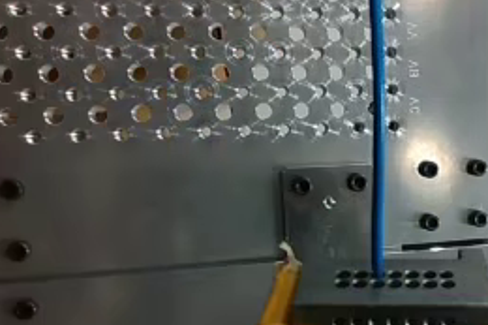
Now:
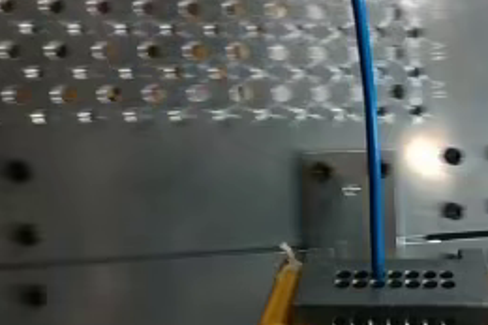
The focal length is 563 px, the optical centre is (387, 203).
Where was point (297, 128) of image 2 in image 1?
[278, 145]
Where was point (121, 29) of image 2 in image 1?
[110, 52]
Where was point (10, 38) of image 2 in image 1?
[3, 63]
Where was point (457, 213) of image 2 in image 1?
[433, 223]
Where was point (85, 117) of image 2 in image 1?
[77, 136]
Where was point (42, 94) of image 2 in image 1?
[35, 116]
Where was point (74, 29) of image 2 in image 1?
[64, 53]
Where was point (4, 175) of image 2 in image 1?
out of view
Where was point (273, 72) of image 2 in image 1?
[255, 91]
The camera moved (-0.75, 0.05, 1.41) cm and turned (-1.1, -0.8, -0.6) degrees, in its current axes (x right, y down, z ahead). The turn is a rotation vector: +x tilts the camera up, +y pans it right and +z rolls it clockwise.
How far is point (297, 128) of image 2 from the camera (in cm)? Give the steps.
Same point in image 1: (278, 145)
Lens distortion: small
Corrected for the turn = (278, 145) rotated by (1.1, 0.8, 0.6) degrees = (287, 133)
Shift in x = 287 - 297 = -10 px
Pixels from centre = 287 - 387 = -100 px
Depth = (focal length * move right - pixels from centre * move ahead) / shift = (563 * (-0.75) - (-100) * 1.41) / (-10) = (-422.25 - (-141)) / (-10) = -281.25 / (-10) = 28.1 cm
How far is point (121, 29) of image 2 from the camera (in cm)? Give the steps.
Same point in image 1: (110, 52)
Lens distortion: small
Corrected for the turn = (110, 52) rotated by (1.1, 0.8, 0.6) degrees = (120, 39)
Shift in y = 39 - 29 = 10 px
Pixels from centre = 39 - 203 = -164 px
Depth = (focal length * move down - pixels from centre * move ahead) / shift = (563 * 0.05 - (-164) * 1.41) / 10 = (28.15 - (-231.24)) / 10 = 259.39 / 10 = 25.9 cm
